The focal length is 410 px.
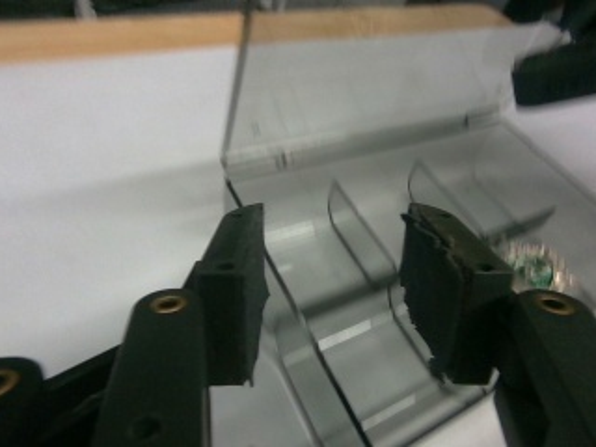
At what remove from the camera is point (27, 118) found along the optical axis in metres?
0.239

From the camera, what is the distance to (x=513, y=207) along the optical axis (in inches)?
10.06

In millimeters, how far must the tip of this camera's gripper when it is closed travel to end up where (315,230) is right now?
107

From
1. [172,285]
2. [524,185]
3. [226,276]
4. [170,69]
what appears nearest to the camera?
[226,276]

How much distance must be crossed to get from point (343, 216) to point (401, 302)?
0.058 m

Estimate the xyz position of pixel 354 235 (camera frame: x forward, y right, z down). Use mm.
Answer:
(221, 31, 7)

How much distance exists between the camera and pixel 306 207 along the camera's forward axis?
224 mm

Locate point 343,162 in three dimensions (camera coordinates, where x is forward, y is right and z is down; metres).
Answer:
(0.204, 0.023, -0.031)

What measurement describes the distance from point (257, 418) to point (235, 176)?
0.322 feet

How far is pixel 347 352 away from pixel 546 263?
0.407 ft

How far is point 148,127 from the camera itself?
0.252m

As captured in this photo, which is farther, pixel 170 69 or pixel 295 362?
pixel 170 69

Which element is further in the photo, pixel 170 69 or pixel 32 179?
pixel 170 69

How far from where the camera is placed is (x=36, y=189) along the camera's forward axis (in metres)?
0.207

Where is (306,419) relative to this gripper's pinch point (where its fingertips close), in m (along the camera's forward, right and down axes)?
(0.045, -0.006, 0.069)

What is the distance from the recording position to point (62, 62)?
0.920 feet

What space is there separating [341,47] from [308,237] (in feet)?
0.737

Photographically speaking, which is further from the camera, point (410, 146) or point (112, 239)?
point (410, 146)

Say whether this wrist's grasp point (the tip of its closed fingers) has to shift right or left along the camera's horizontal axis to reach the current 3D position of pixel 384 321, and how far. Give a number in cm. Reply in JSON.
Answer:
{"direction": "right", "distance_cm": 3.1}

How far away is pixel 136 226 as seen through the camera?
0.203m

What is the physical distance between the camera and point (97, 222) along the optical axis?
0.201 meters

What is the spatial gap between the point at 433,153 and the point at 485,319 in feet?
0.586

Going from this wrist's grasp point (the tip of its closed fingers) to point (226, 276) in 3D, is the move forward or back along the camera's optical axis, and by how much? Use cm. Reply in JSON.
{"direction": "back", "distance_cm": 3.8}

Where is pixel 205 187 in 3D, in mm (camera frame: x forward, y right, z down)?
(228, -52, -20)

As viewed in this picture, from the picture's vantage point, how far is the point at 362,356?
0.585 ft

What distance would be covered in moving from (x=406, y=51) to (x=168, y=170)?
273 millimetres

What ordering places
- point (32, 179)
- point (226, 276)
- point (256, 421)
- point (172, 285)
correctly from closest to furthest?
1. point (226, 276)
2. point (256, 421)
3. point (172, 285)
4. point (32, 179)
